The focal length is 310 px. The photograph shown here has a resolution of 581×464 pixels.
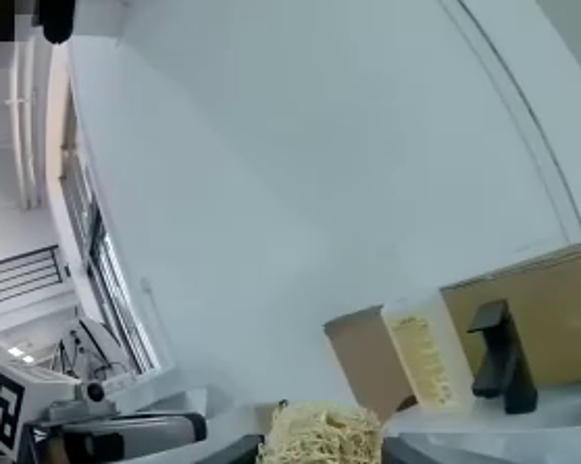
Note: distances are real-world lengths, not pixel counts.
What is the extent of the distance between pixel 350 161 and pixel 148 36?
49.03 inches

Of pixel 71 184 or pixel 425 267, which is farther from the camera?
pixel 71 184

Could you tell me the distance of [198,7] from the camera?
1.008 m

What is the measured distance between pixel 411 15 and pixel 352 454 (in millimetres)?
692

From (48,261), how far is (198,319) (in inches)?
236.38

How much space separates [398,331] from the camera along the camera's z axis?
18.65 inches

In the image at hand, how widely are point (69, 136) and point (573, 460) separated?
620.0cm

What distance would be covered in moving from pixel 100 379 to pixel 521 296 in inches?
65.19

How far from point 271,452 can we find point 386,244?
0.590 m

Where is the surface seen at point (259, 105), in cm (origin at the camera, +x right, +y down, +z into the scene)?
(-8.8, -34.8, 85.7)

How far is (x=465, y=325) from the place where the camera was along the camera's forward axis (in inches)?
19.25

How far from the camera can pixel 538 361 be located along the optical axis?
38.9 centimetres

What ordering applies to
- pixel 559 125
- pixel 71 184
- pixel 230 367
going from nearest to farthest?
pixel 559 125 < pixel 230 367 < pixel 71 184

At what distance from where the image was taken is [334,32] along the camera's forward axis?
0.655m

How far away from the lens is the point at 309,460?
0.268 feet

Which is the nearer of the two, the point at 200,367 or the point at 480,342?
the point at 480,342

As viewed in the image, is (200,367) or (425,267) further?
(200,367)

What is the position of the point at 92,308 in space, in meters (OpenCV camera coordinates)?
(-3.355, 1.181, 4.808)

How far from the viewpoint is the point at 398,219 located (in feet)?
2.001

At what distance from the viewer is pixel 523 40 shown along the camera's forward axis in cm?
38.1

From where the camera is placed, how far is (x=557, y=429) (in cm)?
26.3

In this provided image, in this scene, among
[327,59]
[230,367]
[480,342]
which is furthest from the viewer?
[230,367]

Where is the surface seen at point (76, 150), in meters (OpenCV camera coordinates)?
(-3.401, -1.372, 4.626)
